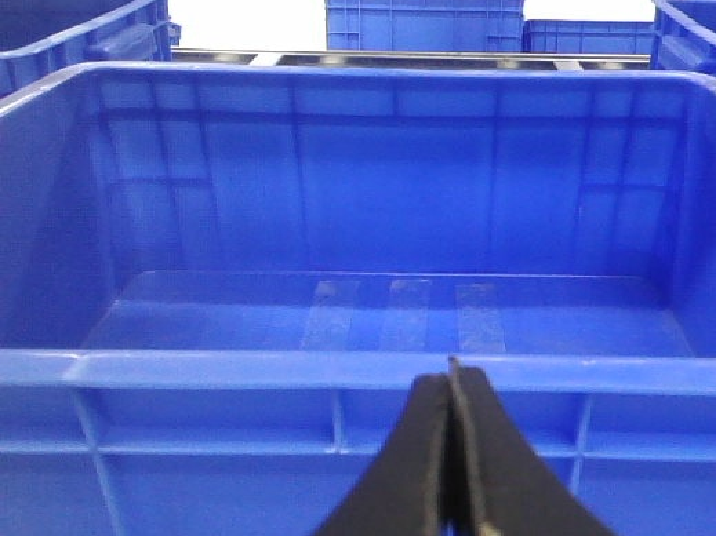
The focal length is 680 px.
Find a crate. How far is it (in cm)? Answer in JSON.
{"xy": [363, 21], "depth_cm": 147.5}
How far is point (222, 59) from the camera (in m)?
1.106
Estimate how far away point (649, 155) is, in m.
0.477
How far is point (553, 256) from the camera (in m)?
0.516
